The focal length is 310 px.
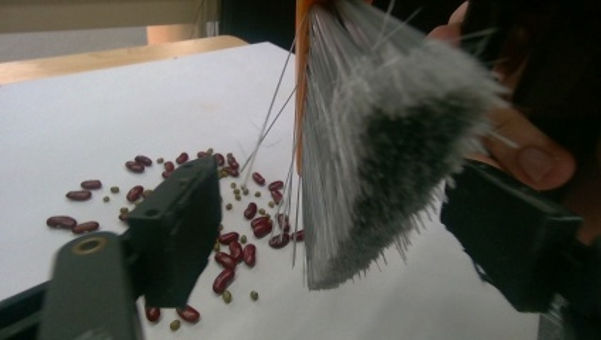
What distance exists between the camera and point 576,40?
0.264ft

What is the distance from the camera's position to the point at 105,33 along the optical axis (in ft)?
4.288

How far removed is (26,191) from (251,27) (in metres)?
1.166

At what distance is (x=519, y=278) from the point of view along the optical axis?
0.069 meters

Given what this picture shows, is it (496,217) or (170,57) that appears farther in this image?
(170,57)

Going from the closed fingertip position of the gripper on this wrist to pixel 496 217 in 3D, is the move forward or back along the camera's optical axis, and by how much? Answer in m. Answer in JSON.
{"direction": "back", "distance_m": 0.036}

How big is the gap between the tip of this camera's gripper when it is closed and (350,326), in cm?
12.4

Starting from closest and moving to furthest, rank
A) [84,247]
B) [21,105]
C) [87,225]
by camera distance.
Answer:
[84,247] < [87,225] < [21,105]

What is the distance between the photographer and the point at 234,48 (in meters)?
0.522

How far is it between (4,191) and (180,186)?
0.223 meters

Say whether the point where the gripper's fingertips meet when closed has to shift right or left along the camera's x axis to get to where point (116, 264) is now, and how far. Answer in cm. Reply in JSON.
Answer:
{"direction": "left", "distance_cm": 4.5}

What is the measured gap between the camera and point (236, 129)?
33.2 centimetres

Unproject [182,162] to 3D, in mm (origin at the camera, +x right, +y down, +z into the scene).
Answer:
(-105, -7, 272)

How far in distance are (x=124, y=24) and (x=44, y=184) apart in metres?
1.408

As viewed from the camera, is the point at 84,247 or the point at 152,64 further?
the point at 152,64

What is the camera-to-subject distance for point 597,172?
10.6 cm

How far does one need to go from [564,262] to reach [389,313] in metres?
0.154

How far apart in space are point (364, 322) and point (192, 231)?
157 mm

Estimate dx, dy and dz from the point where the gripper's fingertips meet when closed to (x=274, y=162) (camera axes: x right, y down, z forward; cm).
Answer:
(-3.6, -1.0, 19.0)

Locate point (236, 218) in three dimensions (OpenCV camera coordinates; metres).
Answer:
(-0.050, 0.037, 0.237)

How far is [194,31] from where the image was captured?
5.153ft

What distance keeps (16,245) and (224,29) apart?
135.2 cm

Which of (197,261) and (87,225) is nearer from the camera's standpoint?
(197,261)

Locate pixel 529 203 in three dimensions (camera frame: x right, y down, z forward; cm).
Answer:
(5.1, 0.7, 6.7)

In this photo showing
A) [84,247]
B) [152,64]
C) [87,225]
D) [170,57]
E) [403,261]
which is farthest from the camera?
[170,57]

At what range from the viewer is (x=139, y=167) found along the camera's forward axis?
0.254 m

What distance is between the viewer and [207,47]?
0.545 m
